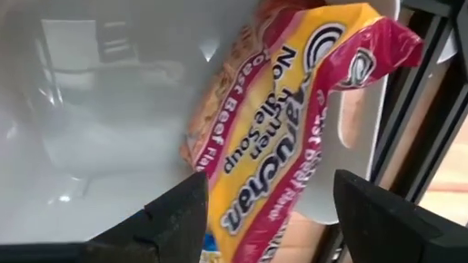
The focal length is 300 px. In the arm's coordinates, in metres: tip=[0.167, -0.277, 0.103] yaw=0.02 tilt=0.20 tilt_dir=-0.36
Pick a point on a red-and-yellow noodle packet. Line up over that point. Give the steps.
Red-and-yellow noodle packet: at (287, 123)
Spot straight below the gripper: (264, 157)
Gap right in the picture ~ 0.009 m
Gap up in the picture ~ 0.015 m
Picture right, in the arm's axes = (cos(yaw), sin(yaw)) = (cos(0.02), sin(0.02)) = (1.000, 0.020)
Picture up, in the arm's axes = (-sin(yaw), cos(yaw)) = (-0.020, 1.000)
Move = gap right * picture right + gap up * picture up = 0.009 * (1.000, 0.020) + 0.015 * (-0.020, 1.000) = (0.009, 0.015) m
Goal = tip + move = (0.167, -0.277) + (0.009, 0.015) = (0.176, -0.262) m
Distance to move = sqrt(0.009**2 + 0.015**2) = 0.017 m
Lined up before the move (within 0.02 m)? 0.017 < 0.02, so yes
